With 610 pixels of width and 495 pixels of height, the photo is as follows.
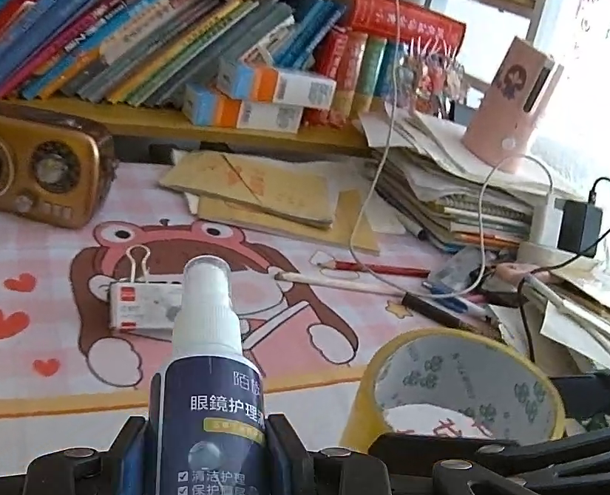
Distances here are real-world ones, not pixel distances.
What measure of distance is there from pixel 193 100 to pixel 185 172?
11.4 cm

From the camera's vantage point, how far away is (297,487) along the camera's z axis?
0.098 m

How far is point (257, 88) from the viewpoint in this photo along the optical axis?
0.653 metres

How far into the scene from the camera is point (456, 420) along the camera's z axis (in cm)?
36.8

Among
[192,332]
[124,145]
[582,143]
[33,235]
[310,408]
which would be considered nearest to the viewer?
[192,332]

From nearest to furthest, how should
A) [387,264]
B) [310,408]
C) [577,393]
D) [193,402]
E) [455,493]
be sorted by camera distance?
[455,493] → [193,402] → [577,393] → [310,408] → [387,264]

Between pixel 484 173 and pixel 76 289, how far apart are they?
18.56 inches

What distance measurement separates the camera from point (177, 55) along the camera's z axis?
64.6 centimetres

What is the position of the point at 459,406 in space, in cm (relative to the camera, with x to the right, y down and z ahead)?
(7.5, 7.3, 24.7)

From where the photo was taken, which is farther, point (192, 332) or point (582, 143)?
point (582, 143)

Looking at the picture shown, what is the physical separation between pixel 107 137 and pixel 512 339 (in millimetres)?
381

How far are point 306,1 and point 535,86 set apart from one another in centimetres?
32.3

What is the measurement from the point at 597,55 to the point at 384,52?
0.820 m

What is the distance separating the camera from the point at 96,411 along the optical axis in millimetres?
283

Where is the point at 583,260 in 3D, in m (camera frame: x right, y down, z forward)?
(0.341, 0.009, 0.612)

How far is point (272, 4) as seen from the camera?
666 millimetres

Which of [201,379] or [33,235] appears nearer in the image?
[201,379]

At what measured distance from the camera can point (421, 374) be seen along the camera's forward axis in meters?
0.241

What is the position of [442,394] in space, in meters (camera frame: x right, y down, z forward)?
(0.066, 0.067, 0.248)

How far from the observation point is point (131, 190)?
0.536m

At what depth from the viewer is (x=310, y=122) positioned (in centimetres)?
76.3

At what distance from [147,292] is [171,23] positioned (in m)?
0.419

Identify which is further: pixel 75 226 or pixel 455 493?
pixel 75 226
